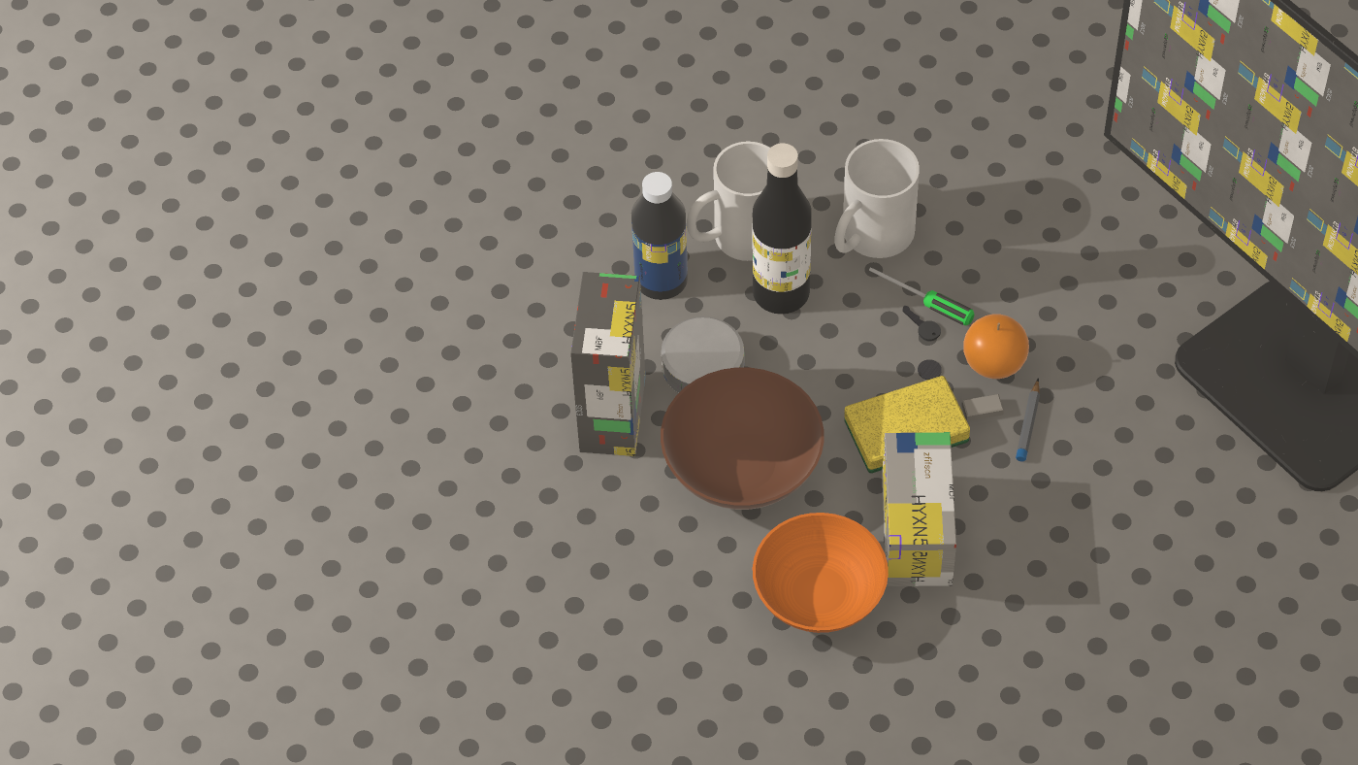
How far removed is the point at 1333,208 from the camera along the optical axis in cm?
291.8

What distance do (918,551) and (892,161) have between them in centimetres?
47.0

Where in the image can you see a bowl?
(820, 572)

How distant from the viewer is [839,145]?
10.976 ft

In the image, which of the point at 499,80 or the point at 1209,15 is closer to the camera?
the point at 1209,15

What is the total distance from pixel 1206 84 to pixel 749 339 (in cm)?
54.8

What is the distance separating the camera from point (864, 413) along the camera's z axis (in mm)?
3124

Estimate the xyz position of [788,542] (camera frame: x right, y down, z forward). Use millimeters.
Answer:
(108, 157, 3046)

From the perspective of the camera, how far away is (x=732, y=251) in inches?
128.20

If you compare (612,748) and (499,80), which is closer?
(612,748)

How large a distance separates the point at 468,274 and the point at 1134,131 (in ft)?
2.331

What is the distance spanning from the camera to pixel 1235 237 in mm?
3092

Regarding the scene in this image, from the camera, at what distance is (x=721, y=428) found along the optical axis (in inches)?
123.58

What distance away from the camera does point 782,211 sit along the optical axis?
309.1cm

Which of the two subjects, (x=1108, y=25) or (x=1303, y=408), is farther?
(x=1108, y=25)

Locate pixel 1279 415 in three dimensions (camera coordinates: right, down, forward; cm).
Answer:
(60.9, 3.4, 312.9)

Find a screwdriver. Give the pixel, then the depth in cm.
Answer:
[938,303], 320.5 cm

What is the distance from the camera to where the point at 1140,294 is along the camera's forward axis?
322.8 cm

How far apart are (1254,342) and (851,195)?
1.450 feet
